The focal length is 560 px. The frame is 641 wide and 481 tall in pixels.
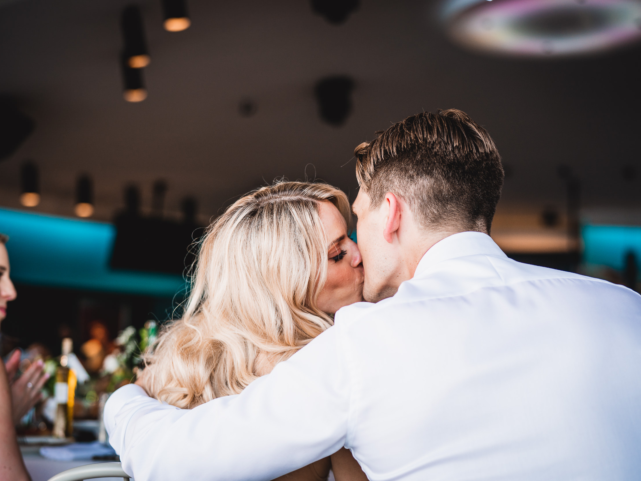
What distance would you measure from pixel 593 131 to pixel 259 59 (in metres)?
3.28

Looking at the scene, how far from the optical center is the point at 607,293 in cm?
102

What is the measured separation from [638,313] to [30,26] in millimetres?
4699

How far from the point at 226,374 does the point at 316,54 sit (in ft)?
12.2

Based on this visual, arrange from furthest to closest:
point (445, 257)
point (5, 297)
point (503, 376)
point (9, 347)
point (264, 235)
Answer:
1. point (9, 347)
2. point (5, 297)
3. point (264, 235)
4. point (445, 257)
5. point (503, 376)

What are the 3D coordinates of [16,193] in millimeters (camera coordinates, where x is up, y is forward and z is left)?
(608, 7156, 3964)

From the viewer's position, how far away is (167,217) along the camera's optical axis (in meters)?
7.51

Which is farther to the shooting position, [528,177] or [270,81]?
[528,177]

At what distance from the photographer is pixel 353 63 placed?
4646 mm

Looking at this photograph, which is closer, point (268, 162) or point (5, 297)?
point (5, 297)

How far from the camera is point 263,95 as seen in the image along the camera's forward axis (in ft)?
16.7

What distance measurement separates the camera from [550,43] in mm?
4522

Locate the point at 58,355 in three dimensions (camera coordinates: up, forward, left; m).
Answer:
(-1.77, 8.48, 4.03)

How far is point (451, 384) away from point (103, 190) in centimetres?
696

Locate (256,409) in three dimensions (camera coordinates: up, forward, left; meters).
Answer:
(-0.30, 0.99, 0.11)

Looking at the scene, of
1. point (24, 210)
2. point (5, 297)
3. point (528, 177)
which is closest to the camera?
point (5, 297)

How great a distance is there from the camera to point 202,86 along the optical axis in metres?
5.01

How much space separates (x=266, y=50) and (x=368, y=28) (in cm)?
86

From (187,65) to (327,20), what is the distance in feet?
4.29

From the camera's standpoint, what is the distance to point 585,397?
0.93 meters

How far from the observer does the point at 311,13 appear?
4195mm

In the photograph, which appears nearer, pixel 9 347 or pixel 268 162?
pixel 9 347

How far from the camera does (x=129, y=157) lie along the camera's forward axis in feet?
20.8
